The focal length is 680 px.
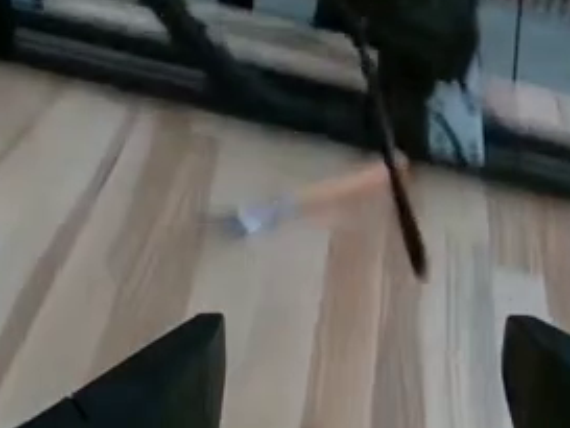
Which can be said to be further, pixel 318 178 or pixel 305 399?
pixel 318 178

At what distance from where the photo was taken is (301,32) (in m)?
0.707

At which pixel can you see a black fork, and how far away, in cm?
(397, 182), 57.5 cm

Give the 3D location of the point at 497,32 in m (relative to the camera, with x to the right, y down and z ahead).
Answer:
(0.846, -0.719, 2.676)

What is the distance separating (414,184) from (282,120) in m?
0.129

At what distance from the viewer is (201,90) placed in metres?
0.602

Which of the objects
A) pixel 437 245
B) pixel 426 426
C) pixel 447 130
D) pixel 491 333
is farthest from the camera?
pixel 447 130

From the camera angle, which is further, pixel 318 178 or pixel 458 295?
pixel 318 178

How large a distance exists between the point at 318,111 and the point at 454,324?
22.8 centimetres

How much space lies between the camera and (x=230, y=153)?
0.574 metres

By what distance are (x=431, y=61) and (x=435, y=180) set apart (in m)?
0.110

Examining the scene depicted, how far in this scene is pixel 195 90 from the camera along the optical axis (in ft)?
1.972

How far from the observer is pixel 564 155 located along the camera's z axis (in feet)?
2.081

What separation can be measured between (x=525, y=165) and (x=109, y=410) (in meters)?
0.592

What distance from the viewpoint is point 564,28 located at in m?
2.833

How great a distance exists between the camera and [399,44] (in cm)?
52.7

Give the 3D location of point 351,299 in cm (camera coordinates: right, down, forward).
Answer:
(4.8, 6.2, 48.5)

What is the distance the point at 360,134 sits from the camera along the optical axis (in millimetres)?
604
